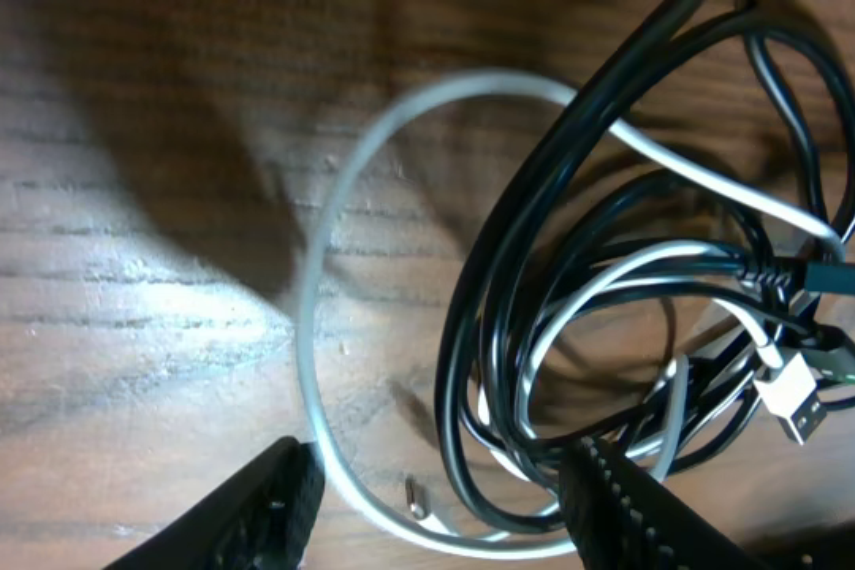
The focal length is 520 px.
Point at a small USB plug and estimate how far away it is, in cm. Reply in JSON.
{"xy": [790, 398], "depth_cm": 13.9}
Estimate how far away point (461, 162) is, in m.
0.101
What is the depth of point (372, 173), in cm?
9.6
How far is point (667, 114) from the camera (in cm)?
10.8
